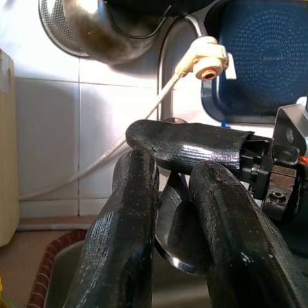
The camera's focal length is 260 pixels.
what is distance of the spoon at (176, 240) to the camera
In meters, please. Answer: 0.087 m.
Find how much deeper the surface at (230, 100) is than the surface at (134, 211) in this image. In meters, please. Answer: 0.490 m.
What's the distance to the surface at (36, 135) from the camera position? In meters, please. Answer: 0.490 m.
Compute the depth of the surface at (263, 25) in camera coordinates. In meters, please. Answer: 0.533 m.
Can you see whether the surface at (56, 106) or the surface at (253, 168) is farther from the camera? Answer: The surface at (56, 106).
